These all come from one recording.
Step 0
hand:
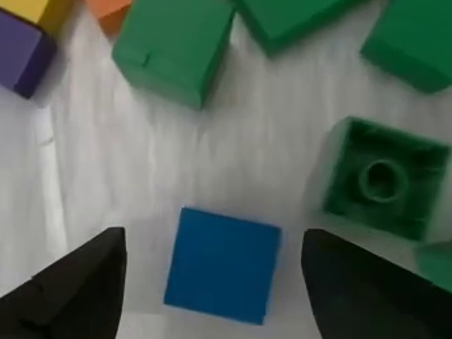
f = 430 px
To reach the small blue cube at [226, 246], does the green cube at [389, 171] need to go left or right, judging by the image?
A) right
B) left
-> B
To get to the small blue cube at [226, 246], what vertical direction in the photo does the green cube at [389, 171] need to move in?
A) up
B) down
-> B
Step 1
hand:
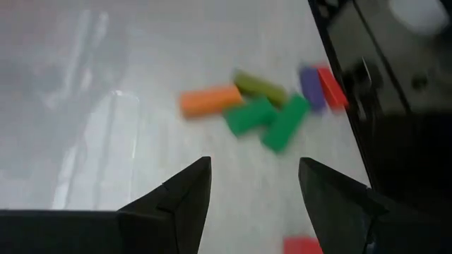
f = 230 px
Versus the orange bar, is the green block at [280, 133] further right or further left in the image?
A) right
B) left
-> A
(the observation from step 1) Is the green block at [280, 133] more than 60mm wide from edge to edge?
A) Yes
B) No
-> B
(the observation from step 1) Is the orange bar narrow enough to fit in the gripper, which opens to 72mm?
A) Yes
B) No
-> A
